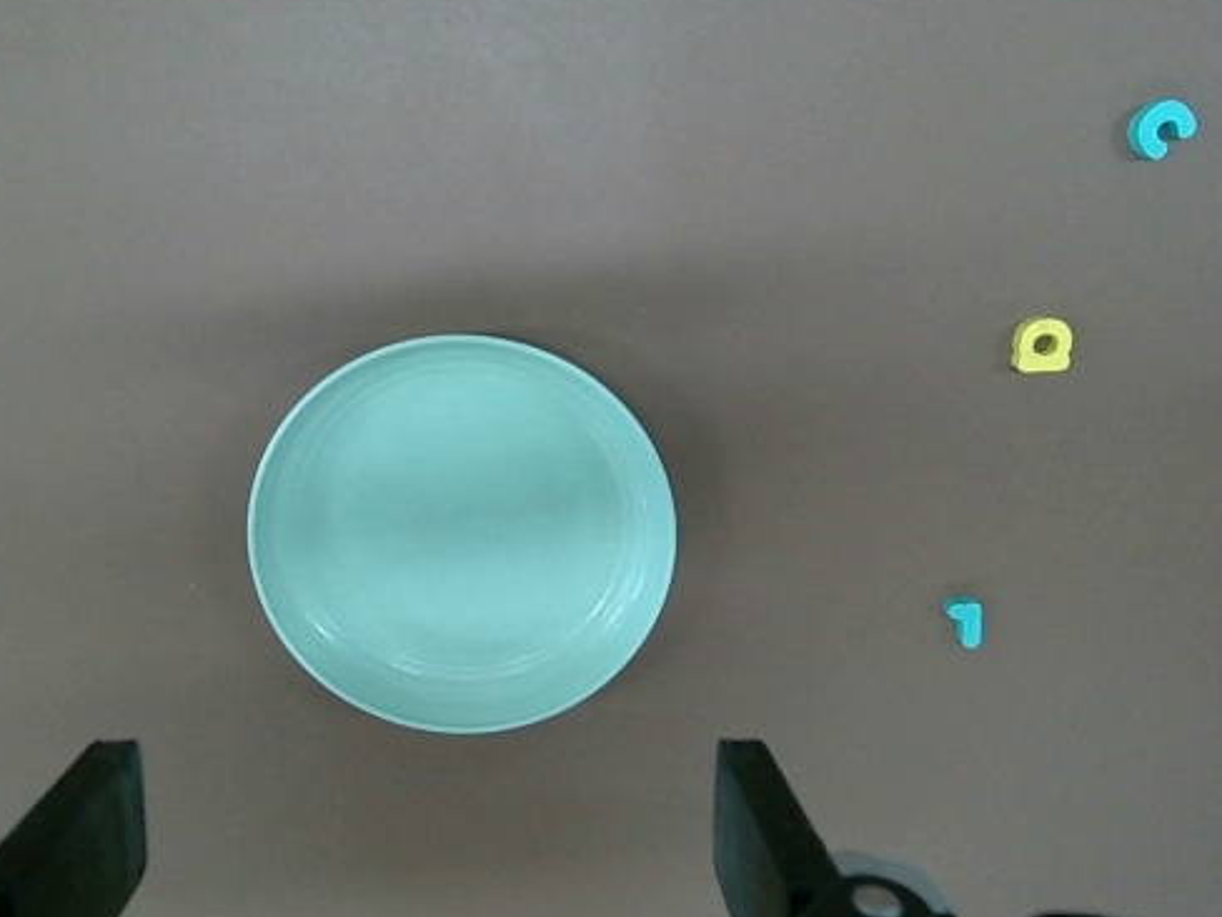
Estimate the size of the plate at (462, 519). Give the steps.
Physical size: about 19.7 cm
Edges: (249, 534), (674, 534)
Apparent size = 674 - 249 = 425 px
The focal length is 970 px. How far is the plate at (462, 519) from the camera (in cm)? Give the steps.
Depth = focal length * physical size / apparent size = 970 * 19.7 / 425 = 45.0 cm
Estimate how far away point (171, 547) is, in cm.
47.8
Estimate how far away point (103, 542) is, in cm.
47.7
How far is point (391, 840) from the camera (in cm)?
51.8
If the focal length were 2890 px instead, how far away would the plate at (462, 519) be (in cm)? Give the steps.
Depth = focal length * physical size / apparent size = 2890 * 19.7 / 425 = 134.0 cm
